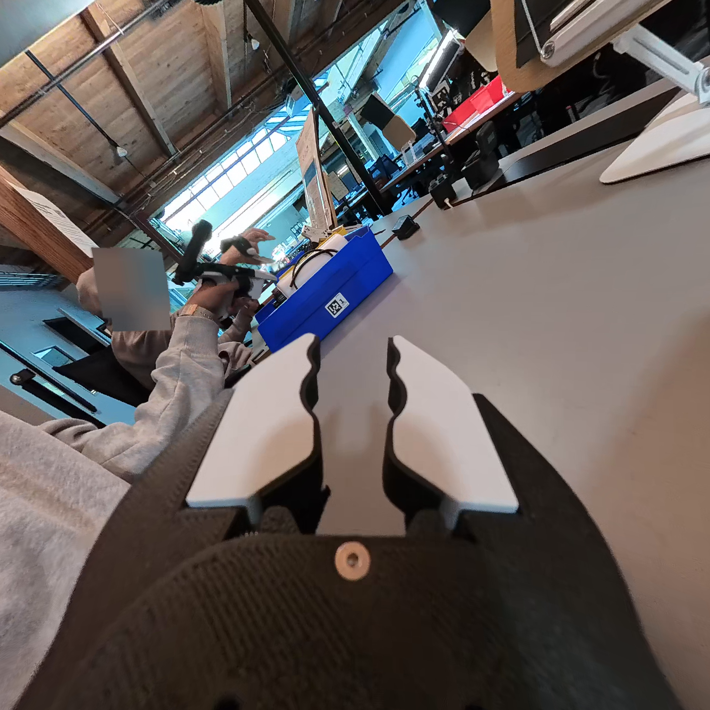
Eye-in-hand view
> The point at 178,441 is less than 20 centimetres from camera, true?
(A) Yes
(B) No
A
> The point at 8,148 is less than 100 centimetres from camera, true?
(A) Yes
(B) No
B
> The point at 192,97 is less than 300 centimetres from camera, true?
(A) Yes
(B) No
B
